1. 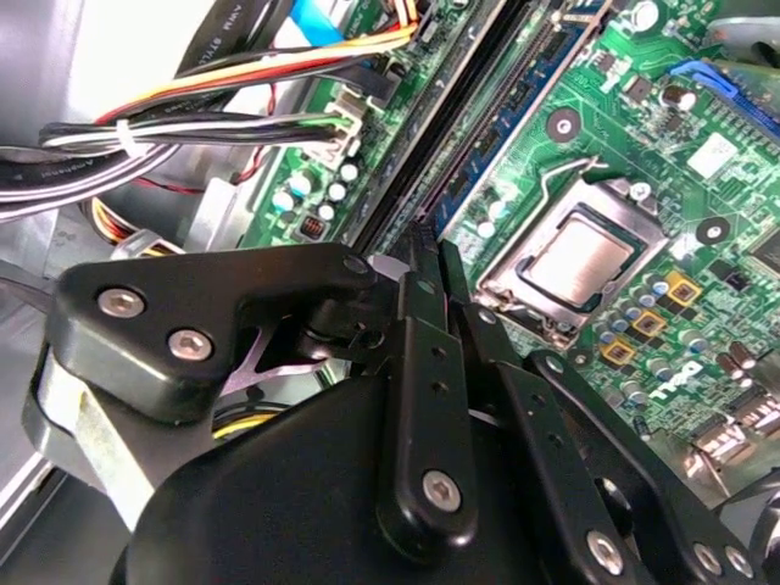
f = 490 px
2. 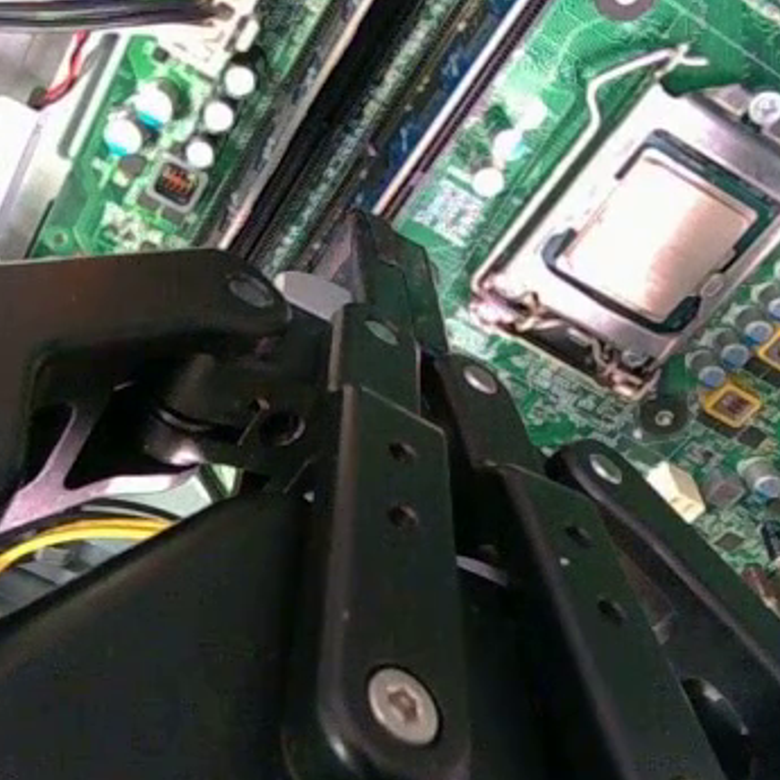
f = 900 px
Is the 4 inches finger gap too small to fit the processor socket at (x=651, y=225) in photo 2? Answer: Nope.
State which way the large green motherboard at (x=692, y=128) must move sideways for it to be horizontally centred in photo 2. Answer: Left.
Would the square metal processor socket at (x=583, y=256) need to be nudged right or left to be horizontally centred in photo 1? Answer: Left.
